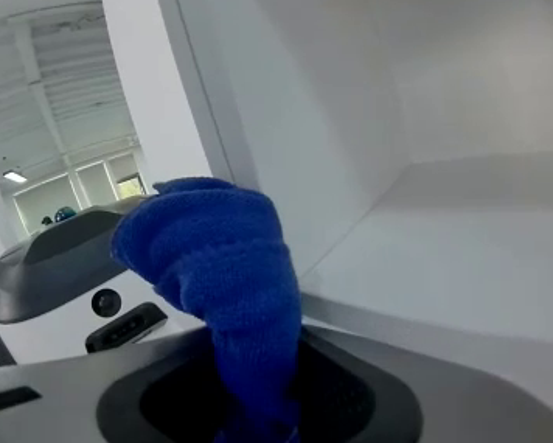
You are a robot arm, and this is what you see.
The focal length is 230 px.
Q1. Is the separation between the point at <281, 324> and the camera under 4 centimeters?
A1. Nope

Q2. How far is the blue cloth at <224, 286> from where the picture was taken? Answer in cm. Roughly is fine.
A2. Depth: 8 centimeters.

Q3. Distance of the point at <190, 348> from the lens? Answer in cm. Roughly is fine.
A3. I'd say 8 centimeters.

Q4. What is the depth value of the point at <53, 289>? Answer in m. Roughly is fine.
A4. It's 0.29 meters away.

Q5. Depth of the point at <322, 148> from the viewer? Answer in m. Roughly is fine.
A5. Its depth is about 0.13 meters.

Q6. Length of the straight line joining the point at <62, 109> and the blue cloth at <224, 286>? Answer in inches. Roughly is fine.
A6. Approximately 148 inches.

